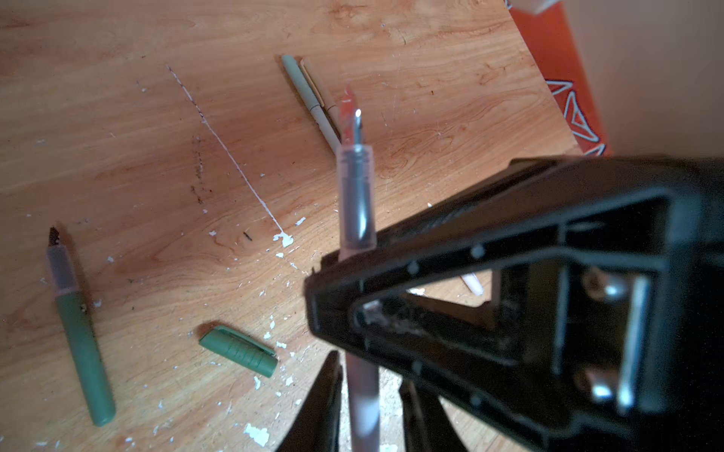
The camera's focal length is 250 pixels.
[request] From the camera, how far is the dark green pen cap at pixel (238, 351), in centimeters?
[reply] 18.9 centimeters
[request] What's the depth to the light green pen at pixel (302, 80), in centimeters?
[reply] 26.1 centimeters
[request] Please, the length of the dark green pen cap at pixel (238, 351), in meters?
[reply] 0.056 meters
